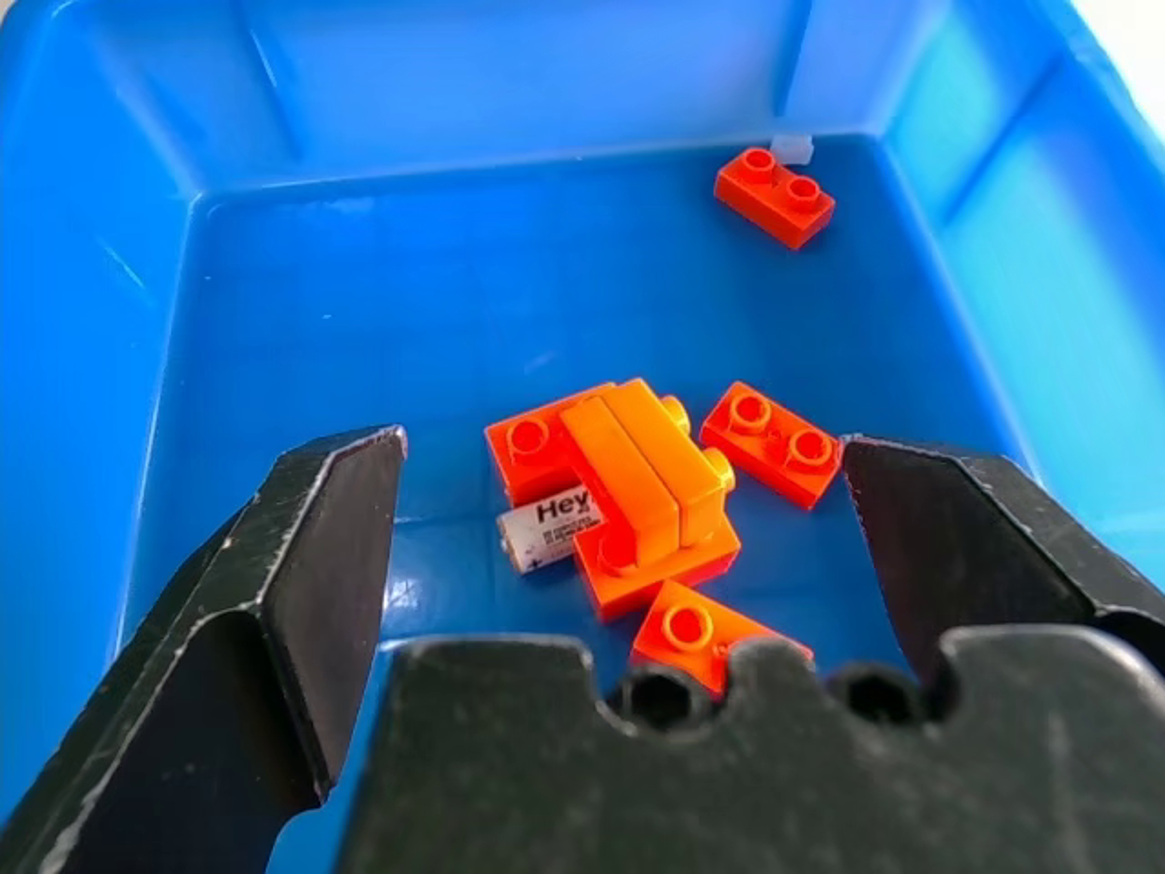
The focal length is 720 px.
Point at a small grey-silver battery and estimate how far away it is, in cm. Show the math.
Location: (548, 528)
Edges: (540, 499), (562, 559)
Size in pixels = √((562 - 540)² + (559 - 499)²) = 64 px
Real size ≈ 1.4 cm
Depth = focal length · real size / size in pixels = 720 · 1.4 / 64 = 15.7 cm
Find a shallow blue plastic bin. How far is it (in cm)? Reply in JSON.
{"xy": [273, 292], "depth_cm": 20.3}
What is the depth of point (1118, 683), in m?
0.050
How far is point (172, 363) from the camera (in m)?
0.190
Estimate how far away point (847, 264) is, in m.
0.206
